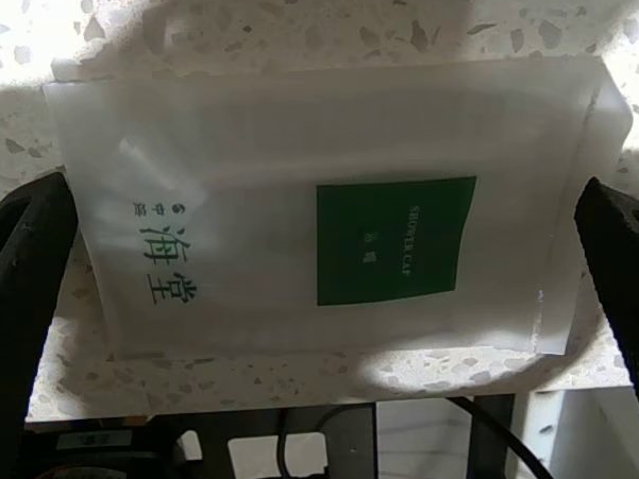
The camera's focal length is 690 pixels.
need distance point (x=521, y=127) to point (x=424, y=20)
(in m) Roughly 0.026 m in a straight line.
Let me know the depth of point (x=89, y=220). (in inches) Around 5.2 in.
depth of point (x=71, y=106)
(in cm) It's 11.6 cm away.
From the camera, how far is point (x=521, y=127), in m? About 0.123 m from the camera.
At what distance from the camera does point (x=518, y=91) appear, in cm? It's about 11.9 cm away.
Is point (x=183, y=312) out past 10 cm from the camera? yes
